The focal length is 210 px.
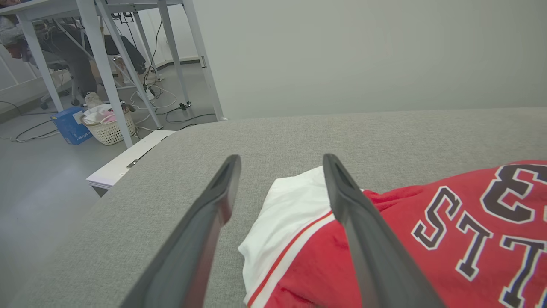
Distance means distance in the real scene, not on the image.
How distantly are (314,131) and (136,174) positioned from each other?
31.3cm

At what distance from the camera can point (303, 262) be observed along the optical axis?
16.7 centimetres

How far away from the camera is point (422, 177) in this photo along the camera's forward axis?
24.7 centimetres

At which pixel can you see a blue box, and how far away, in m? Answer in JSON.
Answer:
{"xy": [72, 126], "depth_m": 1.237}

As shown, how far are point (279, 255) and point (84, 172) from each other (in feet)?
4.248

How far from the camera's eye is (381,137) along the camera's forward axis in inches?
12.79

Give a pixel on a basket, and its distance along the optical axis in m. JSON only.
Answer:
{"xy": [109, 128], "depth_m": 1.155}

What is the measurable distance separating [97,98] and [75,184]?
3.478 feet

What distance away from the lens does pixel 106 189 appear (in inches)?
26.69

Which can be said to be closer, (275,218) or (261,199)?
(275,218)

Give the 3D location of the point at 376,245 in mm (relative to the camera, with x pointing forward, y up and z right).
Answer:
(62, -30, 31)

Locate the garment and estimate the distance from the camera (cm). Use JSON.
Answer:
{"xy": [299, 231], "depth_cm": 19.0}

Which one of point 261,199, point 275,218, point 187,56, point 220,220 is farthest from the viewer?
point 187,56

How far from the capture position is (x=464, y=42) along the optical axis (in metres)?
0.498

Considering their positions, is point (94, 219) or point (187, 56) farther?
point (187, 56)

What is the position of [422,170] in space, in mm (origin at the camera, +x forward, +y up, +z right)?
(258, -29, 187)

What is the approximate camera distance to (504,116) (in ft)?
1.169

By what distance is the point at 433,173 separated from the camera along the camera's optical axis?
250mm

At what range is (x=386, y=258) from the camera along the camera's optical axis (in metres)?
0.058

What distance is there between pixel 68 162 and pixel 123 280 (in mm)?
1391
